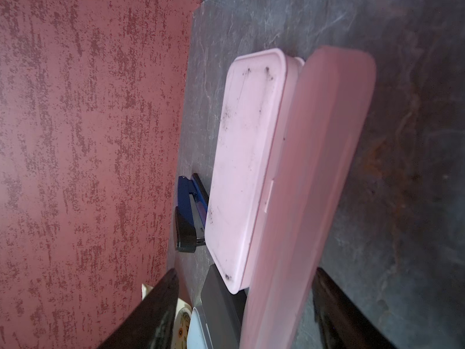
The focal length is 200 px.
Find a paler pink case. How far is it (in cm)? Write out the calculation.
Location: (247, 150)
Endpoints: (216, 265), (270, 49)
Size in pixels = √((270 − 216)² + (265 − 49)²) = 223 px
Physical size ≈ 19.4 cm
Depth = focal length × physical size / size in pixels = 200 × 19.4 / 223 = 17.4 cm
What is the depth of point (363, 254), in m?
0.11
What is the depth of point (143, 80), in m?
0.44
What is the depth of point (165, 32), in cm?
42.9
